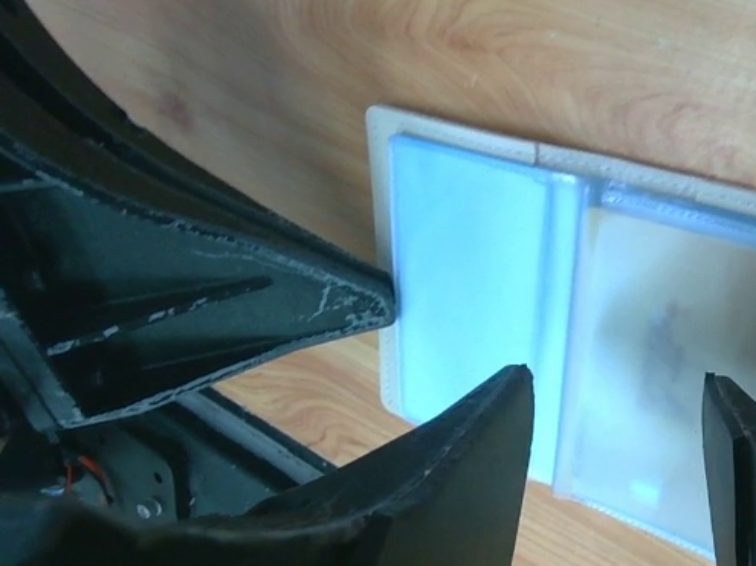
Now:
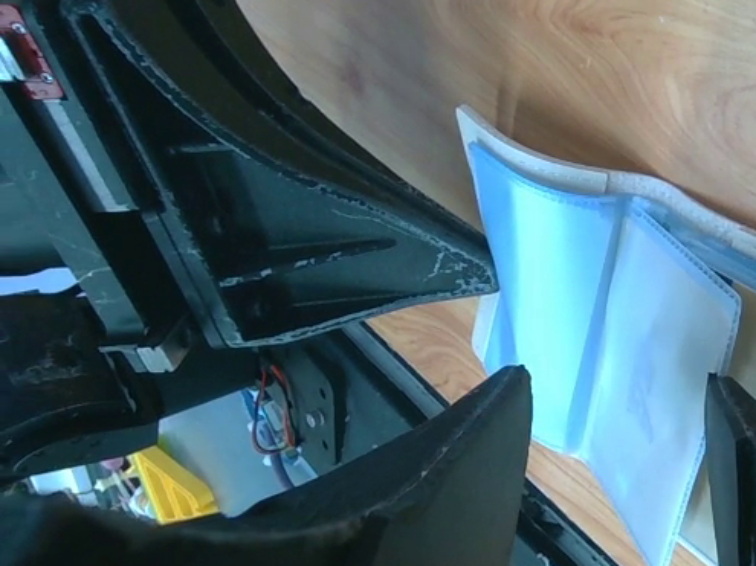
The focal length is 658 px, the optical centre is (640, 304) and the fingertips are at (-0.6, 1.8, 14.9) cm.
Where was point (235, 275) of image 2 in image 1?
[70, 338]
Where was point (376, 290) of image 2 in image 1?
[251, 338]
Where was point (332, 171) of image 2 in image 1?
[187, 205]
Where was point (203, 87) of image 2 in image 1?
[8, 112]
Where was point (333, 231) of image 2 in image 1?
[192, 275]
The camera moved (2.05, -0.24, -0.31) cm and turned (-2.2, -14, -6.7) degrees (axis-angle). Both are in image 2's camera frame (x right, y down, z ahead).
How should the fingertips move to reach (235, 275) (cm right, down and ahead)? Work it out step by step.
Same point in image 1: (70, 338)
Lens distortion: small
Corrected for the turn = (70, 338) rotated by (2.2, 14, 6.7) degrees = (307, 261)
Parallax in x = 307 - 235 = 72 px
Pixels from centre = 307 - 640 = -333 px
Depth = (focal length · move right - pixels from centre · move ahead) / parallax = (658 · 2.05 - (-333) · (-0.31)) / 72 = (1348.9 - 103.23) / 72 = 1245.67 / 72 = 17.3 cm
Right of the camera = (x - centre x) · depth / focal length = (235 - 640) · 17.3 / 658 = -10.6 cm
Down from the camera = (y - centre y) · depth / focal length = (275 - 304) · 17.3 / 658 = -0.8 cm
Offset = (right, down, depth) - fingertips = (-10.6, -0.8, 17.3) - (-0.6, 1.8, 14.9) = (-10.0, -2.6, 2.4) cm
If I closed now, would that point be between the fingertips? no
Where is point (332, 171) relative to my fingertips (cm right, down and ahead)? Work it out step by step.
Same point in image 1: (187, 205)
Lens distortion: small
Corrected for the turn = (187, 205) rotated by (2.2, 14, 6.7) degrees = (404, 155)
Parallax in x = 404 - 332 = 72 px
Pixels from centre = 404 - 640 = -236 px
Depth = (focal length · move right - pixels from centre · move ahead) / parallax = (658 · 2.05 - (-236) · (-0.31)) / 72 = (1348.9 - 73.16) / 72 = 1275.74 / 72 = 17.7 cm
Right of the camera = (x - centre x) · depth / focal length = (332 - 640) · 17.7 / 658 = -8.3 cm
Down from the camera = (y - centre y) · depth / focal length = (171 - 304) · 17.7 / 658 = -3.6 cm
Offset = (right, down, depth) - fingertips = (-8.3, -3.6, 17.7) - (-0.6, 1.8, 14.9) = (-7.7, -5.4, 2.8) cm
If I closed now, would that point be between the fingertips? no
